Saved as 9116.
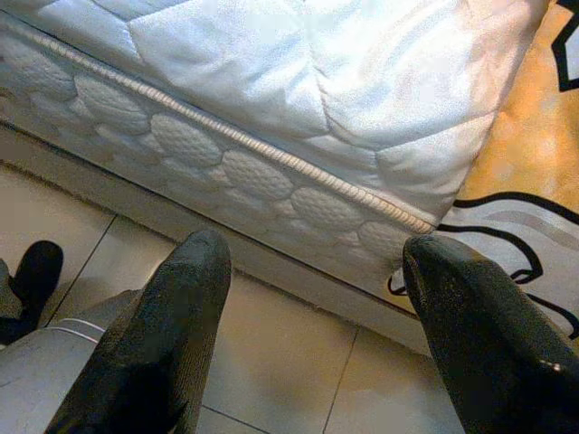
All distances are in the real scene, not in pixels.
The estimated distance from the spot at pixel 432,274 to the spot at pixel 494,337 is 24 mm.
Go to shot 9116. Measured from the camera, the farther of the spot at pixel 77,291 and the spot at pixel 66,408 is the spot at pixel 77,291.
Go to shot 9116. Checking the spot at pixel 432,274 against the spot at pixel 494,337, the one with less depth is the spot at pixel 494,337.
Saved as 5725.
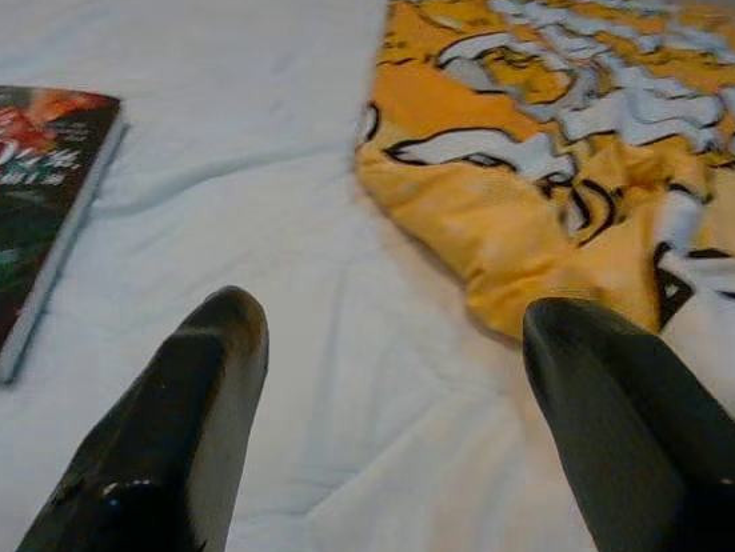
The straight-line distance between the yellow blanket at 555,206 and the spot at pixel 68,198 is 259 mm.
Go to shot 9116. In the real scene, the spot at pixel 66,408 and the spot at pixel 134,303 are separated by 18 mm, point to point.
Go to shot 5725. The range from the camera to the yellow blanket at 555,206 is 295 mm.
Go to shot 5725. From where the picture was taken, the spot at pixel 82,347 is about 224 mm away.
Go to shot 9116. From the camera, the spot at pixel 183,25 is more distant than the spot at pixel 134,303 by 176 mm.
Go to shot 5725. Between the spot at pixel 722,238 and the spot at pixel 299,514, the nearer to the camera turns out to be the spot at pixel 299,514.
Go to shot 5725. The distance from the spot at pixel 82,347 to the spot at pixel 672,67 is 712 mm.
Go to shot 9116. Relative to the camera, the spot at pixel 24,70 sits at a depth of 328 mm.
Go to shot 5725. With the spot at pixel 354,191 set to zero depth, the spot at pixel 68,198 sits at -54 mm.
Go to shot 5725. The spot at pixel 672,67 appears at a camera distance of 656 mm.
